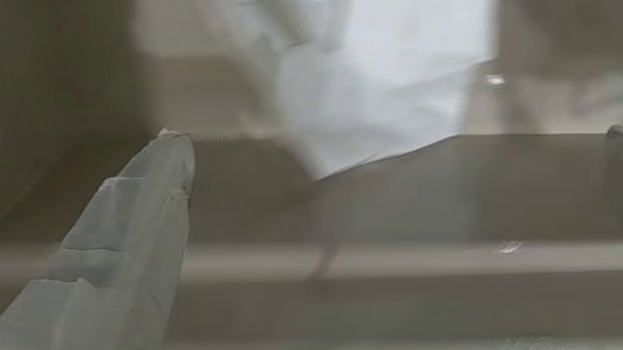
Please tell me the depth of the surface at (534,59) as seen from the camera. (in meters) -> 0.403 meters or so.
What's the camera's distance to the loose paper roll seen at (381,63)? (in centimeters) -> Somewhere near 39.7 centimeters.
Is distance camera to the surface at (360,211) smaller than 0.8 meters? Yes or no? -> yes
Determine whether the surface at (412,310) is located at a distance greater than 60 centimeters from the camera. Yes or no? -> no
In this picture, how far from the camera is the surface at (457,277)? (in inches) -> Depth: 11.7 inches.
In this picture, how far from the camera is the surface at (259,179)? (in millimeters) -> Somewhere near 389 millimeters.
